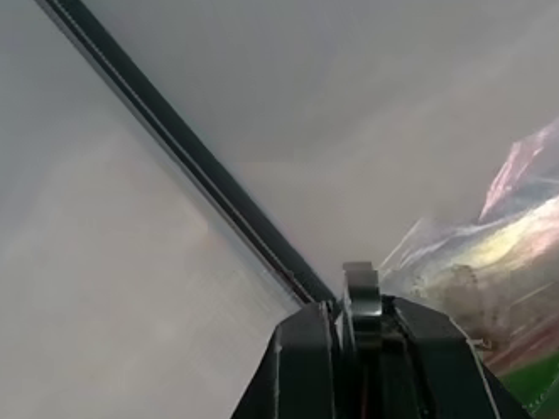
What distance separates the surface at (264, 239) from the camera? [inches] 33.9 in
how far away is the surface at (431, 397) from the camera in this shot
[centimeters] 6.9 cm
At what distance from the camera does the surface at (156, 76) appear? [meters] 0.814 m
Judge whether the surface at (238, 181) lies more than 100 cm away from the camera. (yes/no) no
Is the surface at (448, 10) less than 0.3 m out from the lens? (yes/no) no
